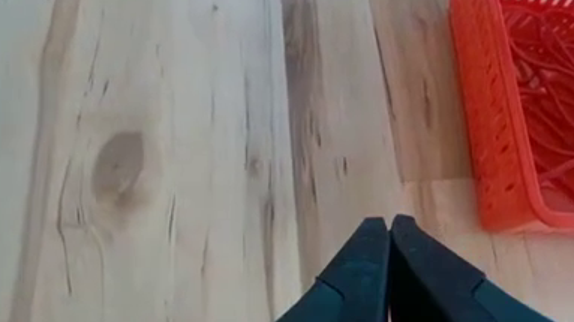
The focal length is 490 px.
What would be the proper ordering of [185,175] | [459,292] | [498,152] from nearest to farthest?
[459,292]
[498,152]
[185,175]

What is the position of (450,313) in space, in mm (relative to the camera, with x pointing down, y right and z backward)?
(20, 21, -62)

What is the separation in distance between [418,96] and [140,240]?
0.431 feet

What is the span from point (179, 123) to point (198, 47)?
38 mm

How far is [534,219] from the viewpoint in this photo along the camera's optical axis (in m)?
0.14

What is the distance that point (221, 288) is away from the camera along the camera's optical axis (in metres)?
0.18

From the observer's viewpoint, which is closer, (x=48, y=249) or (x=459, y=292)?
(x=459, y=292)

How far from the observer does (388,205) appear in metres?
0.19

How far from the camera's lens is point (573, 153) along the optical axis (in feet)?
0.67

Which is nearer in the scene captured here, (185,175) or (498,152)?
(498,152)

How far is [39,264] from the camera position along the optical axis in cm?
17.5

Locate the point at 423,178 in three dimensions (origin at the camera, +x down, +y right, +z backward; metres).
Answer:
(0.008, 0.058, -0.201)

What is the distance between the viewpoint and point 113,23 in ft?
0.72

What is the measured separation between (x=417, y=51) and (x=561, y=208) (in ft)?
0.32

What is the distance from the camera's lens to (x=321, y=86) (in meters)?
0.21

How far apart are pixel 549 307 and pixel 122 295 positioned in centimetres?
16.0

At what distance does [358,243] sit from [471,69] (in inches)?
5.63

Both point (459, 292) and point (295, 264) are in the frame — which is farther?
point (295, 264)

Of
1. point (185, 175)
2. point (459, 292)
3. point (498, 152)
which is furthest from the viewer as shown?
point (185, 175)

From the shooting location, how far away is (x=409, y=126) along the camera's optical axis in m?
0.21

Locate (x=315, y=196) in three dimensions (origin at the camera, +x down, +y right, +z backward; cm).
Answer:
(1.4, 1.2, -19.3)

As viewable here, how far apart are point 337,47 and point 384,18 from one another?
31mm

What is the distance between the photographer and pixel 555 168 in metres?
0.20
